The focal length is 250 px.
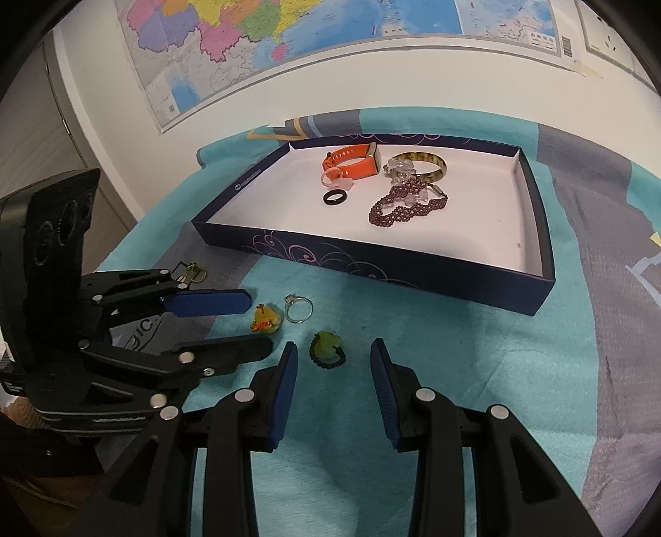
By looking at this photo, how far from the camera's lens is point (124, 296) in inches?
4.59

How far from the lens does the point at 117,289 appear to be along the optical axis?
117mm

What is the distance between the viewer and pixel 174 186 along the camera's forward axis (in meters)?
0.731

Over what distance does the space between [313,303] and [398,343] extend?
0.196ft

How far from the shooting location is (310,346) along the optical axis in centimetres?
14.0

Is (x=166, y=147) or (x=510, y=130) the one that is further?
(x=166, y=147)

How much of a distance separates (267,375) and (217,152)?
1.851 ft

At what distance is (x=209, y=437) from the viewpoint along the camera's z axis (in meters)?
0.056

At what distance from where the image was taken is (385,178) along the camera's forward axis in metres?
0.234

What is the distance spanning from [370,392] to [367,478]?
44 mm

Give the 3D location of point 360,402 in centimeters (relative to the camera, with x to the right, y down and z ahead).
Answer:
(1.4, 5.7, 11.3)

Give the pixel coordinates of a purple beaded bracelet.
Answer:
[403, 207]

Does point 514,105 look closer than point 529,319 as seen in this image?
No

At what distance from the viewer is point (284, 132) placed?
384 mm

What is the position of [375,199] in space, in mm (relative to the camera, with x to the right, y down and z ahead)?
(39, -77, 214)

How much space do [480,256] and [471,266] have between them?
0.164 ft

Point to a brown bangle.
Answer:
(422,165)

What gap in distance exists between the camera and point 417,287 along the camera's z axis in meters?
0.143

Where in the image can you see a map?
(288, 36)

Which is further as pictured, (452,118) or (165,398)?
(452,118)
